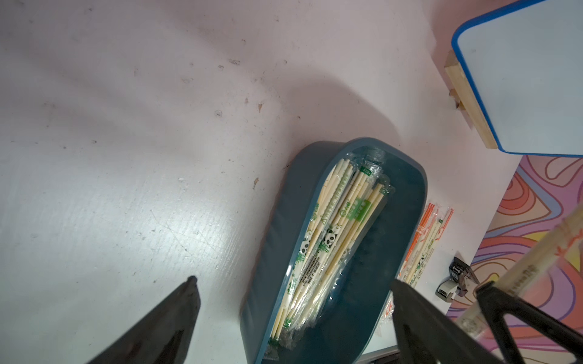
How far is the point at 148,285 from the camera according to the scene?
0.164m

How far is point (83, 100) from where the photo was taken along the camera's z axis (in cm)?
11.7

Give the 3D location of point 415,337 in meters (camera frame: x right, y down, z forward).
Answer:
(0.049, 0.058, 0.080)

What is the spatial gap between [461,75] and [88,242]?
1.257 feet

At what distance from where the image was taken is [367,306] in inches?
10.19

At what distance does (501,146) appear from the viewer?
0.348 meters

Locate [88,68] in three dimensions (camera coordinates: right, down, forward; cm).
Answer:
(-11.5, -5.9, 11.5)

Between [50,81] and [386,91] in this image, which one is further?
[386,91]

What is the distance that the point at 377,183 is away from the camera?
251 mm

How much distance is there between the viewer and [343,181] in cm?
23.0

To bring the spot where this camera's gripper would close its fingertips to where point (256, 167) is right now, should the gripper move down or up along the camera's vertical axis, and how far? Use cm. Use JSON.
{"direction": "up", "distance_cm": 6.0}

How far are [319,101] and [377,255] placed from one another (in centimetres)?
19.3

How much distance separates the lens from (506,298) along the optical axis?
0.492ft

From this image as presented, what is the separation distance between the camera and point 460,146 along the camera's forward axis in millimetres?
374

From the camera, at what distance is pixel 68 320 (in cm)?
14.3

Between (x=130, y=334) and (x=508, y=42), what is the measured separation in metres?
0.343

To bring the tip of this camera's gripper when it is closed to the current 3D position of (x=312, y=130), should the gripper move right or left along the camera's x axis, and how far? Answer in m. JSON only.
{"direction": "right", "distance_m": 0.020}

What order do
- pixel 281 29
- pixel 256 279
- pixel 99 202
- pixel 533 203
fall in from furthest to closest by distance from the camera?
pixel 533 203
pixel 256 279
pixel 281 29
pixel 99 202

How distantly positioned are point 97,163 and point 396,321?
0.612 ft

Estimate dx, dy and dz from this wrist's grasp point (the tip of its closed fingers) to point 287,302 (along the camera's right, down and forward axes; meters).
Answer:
(-0.005, 0.079, 0.132)

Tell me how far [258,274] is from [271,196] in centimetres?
7.1

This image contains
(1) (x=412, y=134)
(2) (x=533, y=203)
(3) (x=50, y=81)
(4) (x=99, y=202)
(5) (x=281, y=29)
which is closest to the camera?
(3) (x=50, y=81)

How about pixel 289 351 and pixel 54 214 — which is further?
pixel 289 351

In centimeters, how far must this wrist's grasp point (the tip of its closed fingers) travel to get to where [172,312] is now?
5.0

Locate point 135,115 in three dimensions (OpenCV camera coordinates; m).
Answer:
(-0.101, -0.039, 0.131)

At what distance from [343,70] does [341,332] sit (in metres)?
0.296
